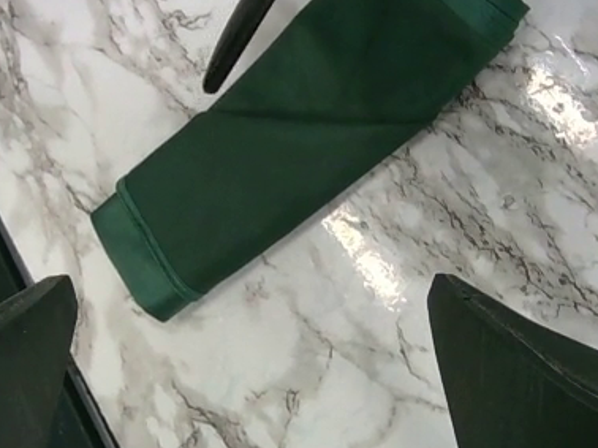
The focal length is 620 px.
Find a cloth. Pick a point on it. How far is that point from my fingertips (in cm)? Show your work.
Where the fingertips would meet: at (249, 291), depth ≈ 14.9 cm
Cloth: at (416, 15), depth ≈ 28.1 cm
Forward = object depth - fingertip depth = 28.1 - 14.9 = 13.2 cm
Right of the fingertips ≈ 7.0 cm
Down from the fingertips ≈ -10.7 cm
Straight-line distance = √(forward² + right² + down²) = √(13.2² + 7.0² + (-10.7)²) = 18.4 cm
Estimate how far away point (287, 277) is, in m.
0.335
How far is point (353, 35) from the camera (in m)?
0.297
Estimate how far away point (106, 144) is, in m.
0.403
